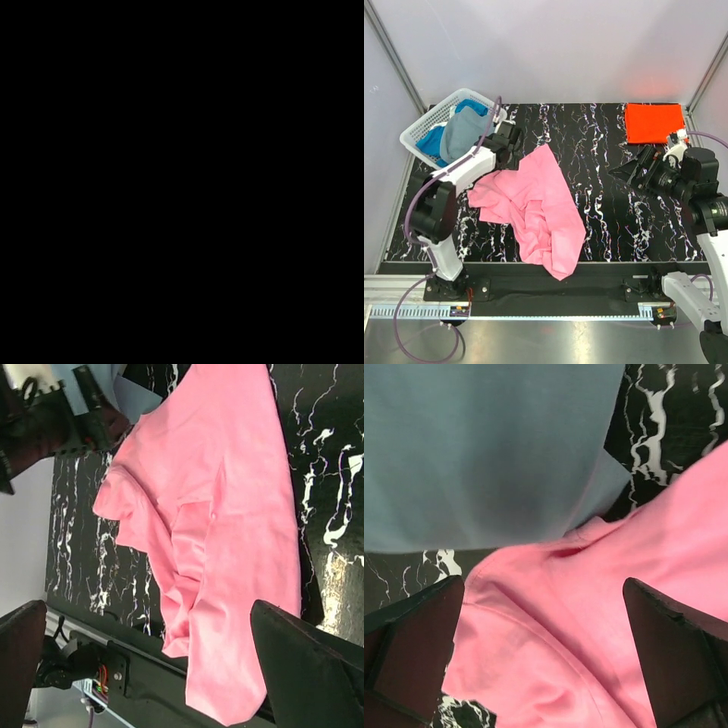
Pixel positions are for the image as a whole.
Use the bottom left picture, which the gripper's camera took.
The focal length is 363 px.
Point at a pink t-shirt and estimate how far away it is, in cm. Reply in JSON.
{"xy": [222, 500], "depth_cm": 47.7}
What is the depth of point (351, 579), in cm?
36.2
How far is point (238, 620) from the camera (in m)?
0.395
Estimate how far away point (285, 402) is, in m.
0.420
